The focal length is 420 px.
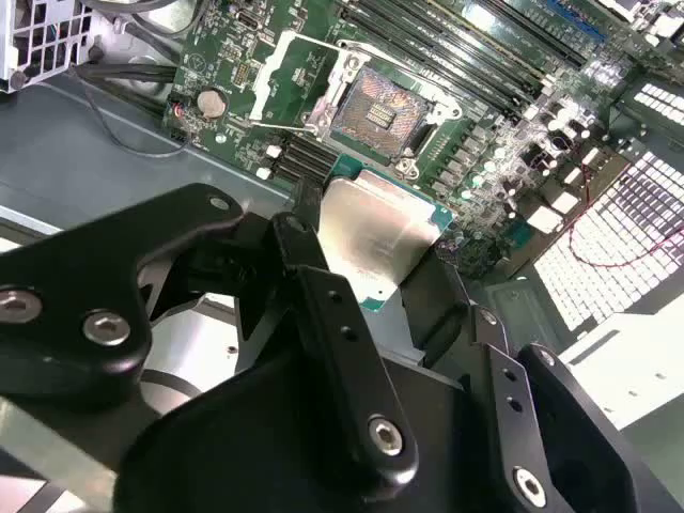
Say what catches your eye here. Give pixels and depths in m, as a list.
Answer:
- cpu cover (288, 73): 0.297 m

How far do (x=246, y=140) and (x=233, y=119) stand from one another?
0.060 feet

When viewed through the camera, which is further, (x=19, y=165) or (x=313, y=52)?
(x=313, y=52)

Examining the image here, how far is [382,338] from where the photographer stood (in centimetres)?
27.6

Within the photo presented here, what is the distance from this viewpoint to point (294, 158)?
13.06 inches

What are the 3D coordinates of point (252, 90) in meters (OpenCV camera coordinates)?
(-0.064, -0.119, 0.305)

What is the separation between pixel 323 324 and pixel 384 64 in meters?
0.257

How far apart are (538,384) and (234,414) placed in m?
0.080

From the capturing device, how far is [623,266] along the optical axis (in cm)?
26.6

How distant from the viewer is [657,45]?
231mm

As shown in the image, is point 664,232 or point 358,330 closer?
point 358,330

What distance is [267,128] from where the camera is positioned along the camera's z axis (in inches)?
12.66

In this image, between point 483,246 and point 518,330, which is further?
point 483,246

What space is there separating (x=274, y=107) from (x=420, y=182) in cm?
12.8

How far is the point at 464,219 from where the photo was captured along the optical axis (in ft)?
1.187

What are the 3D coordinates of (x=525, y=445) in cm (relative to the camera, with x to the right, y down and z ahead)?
(3.4, 3.5, 7.7)

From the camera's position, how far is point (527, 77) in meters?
0.290

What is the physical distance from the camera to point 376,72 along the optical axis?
29.2 centimetres
